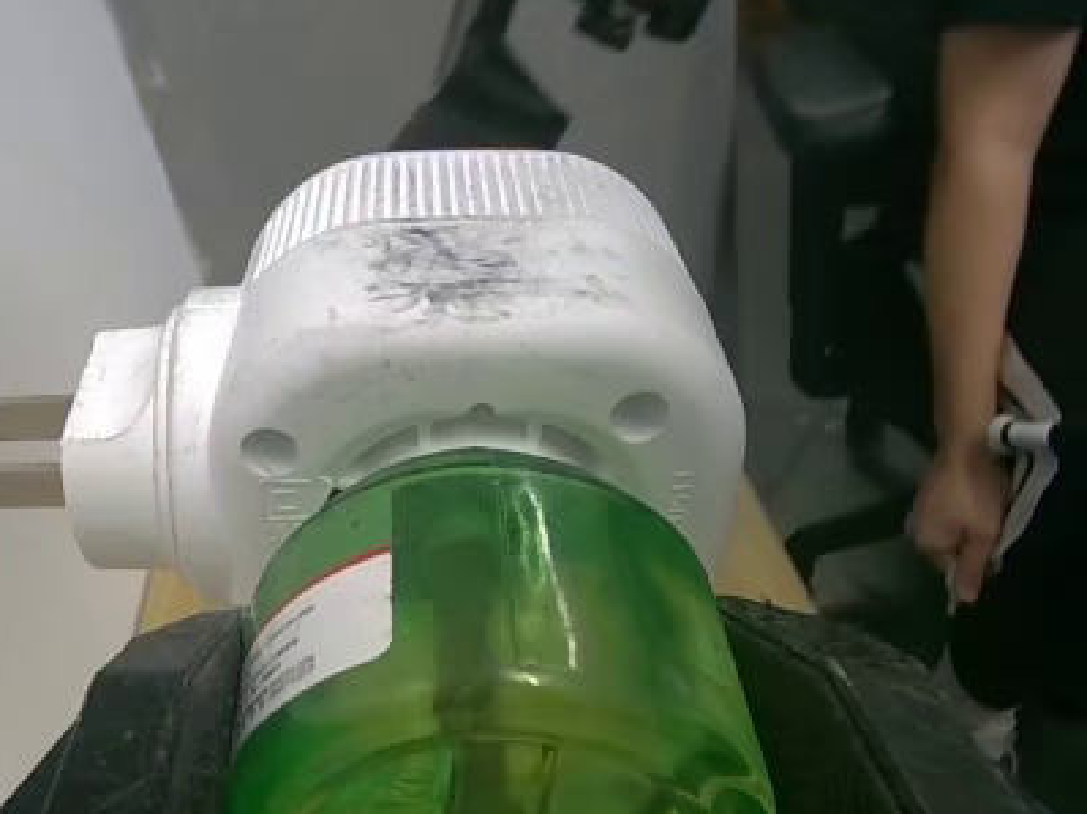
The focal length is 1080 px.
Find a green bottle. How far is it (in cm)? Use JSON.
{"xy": [502, 788], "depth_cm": 7.4}
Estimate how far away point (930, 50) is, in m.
0.830
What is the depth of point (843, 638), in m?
0.082
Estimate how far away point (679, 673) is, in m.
0.074
